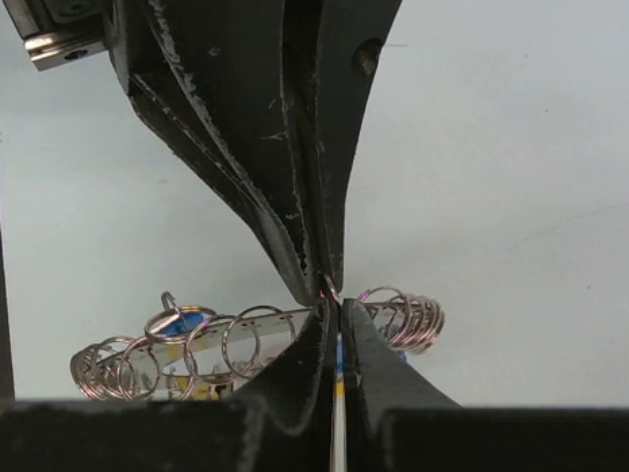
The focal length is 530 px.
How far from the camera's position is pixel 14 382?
0.290 m

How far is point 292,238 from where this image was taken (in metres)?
0.143

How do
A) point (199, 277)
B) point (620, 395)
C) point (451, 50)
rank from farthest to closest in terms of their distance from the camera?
point (451, 50), point (620, 395), point (199, 277)

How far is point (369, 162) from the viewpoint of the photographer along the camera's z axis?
0.409 metres

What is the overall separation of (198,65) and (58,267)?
0.264 m

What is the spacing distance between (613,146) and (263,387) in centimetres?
51.2

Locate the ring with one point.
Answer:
[272, 329]

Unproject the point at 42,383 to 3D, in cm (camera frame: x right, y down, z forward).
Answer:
(-14.8, 8.1, 29.3)

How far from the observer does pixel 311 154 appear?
129 mm

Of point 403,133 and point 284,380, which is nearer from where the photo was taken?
point 284,380

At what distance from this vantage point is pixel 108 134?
1.191 ft

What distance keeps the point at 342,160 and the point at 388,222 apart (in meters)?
0.263

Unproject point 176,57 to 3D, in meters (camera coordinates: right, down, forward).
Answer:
(-0.024, -0.031, 0.093)

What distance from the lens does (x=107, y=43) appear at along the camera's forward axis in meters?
0.141

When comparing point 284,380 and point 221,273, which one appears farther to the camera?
point 221,273

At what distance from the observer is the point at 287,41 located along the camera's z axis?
0.109m

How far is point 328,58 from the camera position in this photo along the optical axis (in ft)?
0.362

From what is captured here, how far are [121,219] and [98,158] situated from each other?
46 mm
